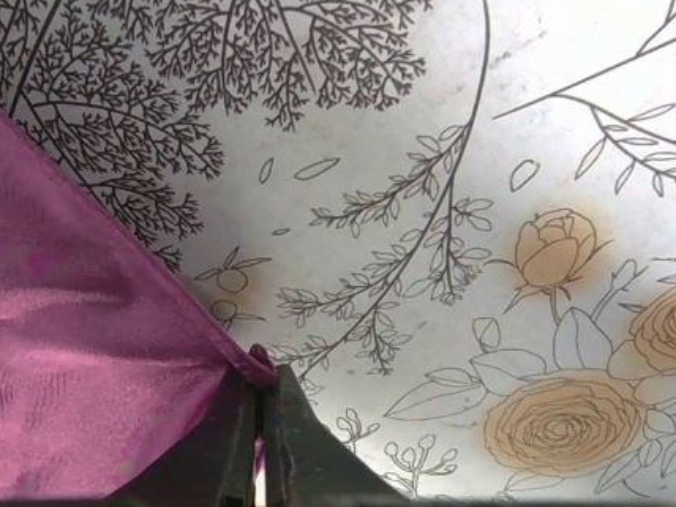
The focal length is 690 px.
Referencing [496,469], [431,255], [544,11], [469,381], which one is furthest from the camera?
[496,469]

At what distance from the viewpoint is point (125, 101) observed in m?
0.125

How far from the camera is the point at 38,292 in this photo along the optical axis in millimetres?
151

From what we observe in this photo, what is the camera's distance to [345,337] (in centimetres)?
15.9

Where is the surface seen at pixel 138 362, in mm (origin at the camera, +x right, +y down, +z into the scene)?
(-49, 26, 161)

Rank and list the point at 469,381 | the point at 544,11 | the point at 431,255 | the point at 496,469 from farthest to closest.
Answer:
the point at 496,469, the point at 469,381, the point at 431,255, the point at 544,11

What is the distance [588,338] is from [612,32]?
70mm

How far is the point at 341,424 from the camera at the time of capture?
0.177 metres

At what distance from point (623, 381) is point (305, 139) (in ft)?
0.320

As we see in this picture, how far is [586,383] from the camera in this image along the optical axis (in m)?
0.168

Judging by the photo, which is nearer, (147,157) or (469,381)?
(147,157)

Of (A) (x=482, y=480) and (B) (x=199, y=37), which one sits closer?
(B) (x=199, y=37)

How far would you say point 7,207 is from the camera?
0.454 feet

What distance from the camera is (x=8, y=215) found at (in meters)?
0.139

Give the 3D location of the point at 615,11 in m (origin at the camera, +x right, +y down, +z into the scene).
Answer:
(0.044, -0.039, 0.118)

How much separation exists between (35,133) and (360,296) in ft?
0.246

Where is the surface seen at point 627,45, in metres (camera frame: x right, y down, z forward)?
(0.048, -0.034, 0.121)

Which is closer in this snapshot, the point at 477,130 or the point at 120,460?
the point at 477,130

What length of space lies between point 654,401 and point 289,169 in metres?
0.108

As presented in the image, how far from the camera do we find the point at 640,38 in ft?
0.397

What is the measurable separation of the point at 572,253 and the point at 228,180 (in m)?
0.072

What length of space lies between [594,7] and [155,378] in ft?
0.394

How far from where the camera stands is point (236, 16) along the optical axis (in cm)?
11.7
